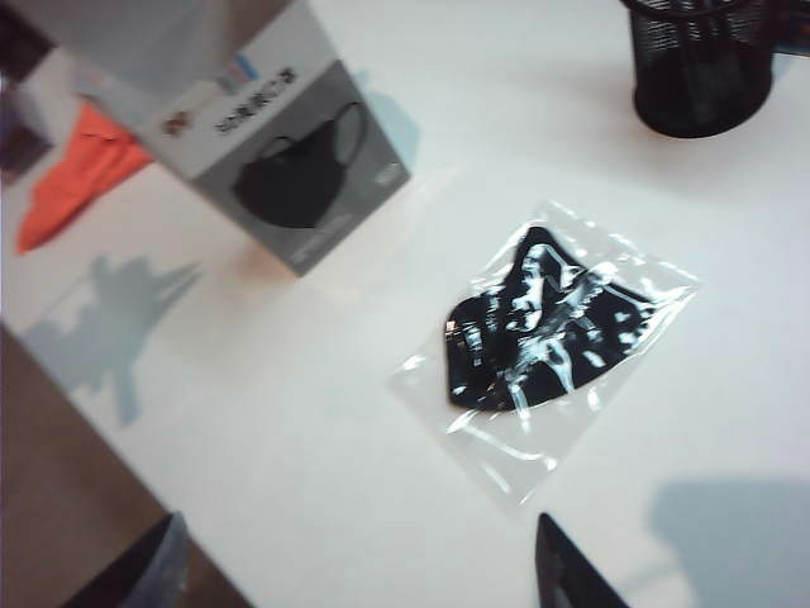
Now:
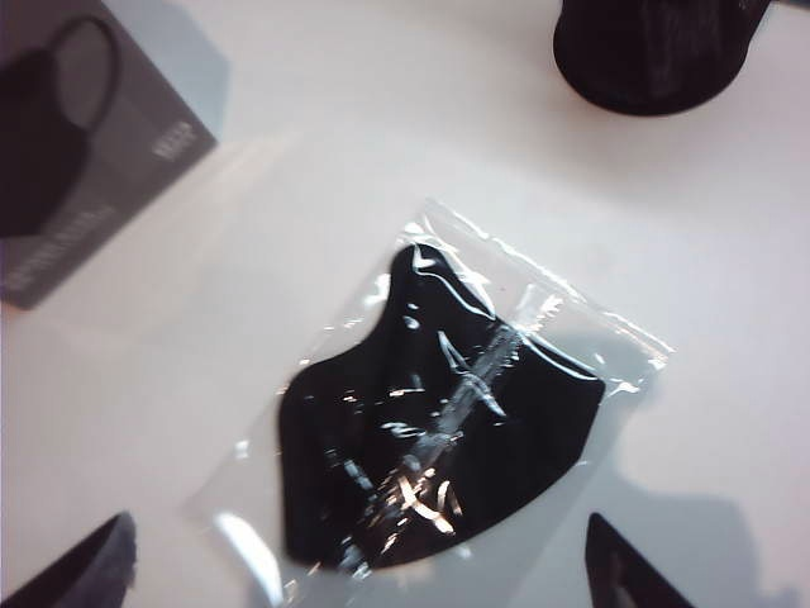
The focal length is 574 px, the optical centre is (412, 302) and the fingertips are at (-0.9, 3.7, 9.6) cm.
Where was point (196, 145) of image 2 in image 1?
[400, 176]
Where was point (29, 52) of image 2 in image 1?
[325, 122]
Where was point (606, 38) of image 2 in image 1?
[663, 89]
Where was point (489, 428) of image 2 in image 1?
[575, 333]
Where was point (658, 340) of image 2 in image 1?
[695, 277]
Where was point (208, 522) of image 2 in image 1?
[402, 390]
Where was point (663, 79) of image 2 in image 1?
[704, 111]
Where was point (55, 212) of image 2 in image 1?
[323, 214]
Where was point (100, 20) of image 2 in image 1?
[359, 105]
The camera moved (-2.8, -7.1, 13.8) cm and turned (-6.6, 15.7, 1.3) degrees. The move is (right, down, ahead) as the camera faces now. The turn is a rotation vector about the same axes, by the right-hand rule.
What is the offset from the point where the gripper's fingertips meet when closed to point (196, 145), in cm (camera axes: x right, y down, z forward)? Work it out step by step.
Same point in image 1: (400, 176)
Lens distortion: small
With the camera's turn undone = (400, 176) rotated by (6.6, -15.7, -1.3) degrees = (230, 99)
Parallax in y = 99 - 145 = -46 px
Pixels from centre = 99 - 302 = -203 px
Depth = (focal length · move down - pixels from centre · move ahead) / parallax = (574 · (-7.1) - (-203) · 13.8) / (-46) = (-4075.4 - (-2801.4)) / (-46) = -1274 / (-46) = 27.7 cm
Right of the camera = (x - centre x) · depth / focal length = (196 - 412) · 27.7 / 574 = -10.4 cm
Down from the camera = (y - centre y) · depth / focal length = (145 - 302) · 27.7 / 574 = -7.6 cm
Offset = (right, down, depth) - fingertips = (-10.4, -7.6, 27.7) - (-0.9, 3.7, 9.6) = (-9.5, -11.3, 18.1) cm
Between the fingers? no
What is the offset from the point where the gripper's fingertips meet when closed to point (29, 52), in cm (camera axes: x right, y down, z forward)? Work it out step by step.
Same point in image 1: (325, 122)
Lens distortion: small
With the camera's turn undone = (325, 122) rotated by (6.6, -15.7, -1.3) degrees = (138, 30)
Parallax in x = 138 - 29 = 109 px
Pixels from centre = 138 - 412 = -274 px
Depth = (focal length · move right - pixels from centre · move ahead) / parallax = (574 · (-2.8) - (-274) · 13.8) / 109 = (-1607.2 - (-3781.2)) / 109 = 2174 / 109 = 19.9 cm
Right of the camera = (x - centre x) · depth / focal length = (29 - 412) · 19.9 / 574 = -13.3 cm
Down from the camera = (y - centre y) · depth / focal length = (52 - 302) · 19.9 / 574 = -8.7 cm
Offset = (right, down, depth) - fingertips = (-13.3, -8.7, 19.9) - (-0.9, 3.7, 9.6) = (-12.4, -12.4, 10.3) cm
Between the fingers? no
